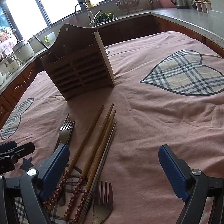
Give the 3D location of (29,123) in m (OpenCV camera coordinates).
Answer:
(-0.243, 0.034, 0.335)

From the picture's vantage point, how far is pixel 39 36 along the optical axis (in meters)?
1.655

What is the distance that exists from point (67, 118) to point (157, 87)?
0.210 meters

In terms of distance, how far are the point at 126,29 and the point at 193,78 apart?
1175mm

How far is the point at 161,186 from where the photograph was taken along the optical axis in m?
0.133

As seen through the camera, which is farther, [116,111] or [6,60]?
[6,60]

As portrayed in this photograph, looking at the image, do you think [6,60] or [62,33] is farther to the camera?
[6,60]

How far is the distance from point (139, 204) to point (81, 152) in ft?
0.415

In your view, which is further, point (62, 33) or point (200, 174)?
point (62, 33)

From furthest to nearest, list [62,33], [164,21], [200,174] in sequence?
[164,21] > [62,33] > [200,174]

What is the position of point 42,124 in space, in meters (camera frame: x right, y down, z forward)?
(-0.181, 0.032, 0.310)

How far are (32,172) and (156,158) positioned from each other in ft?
0.470

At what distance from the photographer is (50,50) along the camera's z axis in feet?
0.988

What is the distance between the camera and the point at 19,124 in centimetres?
35.1

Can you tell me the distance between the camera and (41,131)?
0.955ft

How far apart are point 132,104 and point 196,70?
171 millimetres

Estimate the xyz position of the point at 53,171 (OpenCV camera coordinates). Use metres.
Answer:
(-0.042, 0.043, 0.081)

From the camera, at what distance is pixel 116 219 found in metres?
0.122

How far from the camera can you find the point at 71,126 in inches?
10.22

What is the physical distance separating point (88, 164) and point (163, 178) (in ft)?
0.355

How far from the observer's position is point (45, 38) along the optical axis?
145.5 centimetres

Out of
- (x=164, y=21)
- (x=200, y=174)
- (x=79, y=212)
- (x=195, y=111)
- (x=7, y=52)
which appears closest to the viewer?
(x=200, y=174)

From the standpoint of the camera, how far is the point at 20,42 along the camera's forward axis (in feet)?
4.196
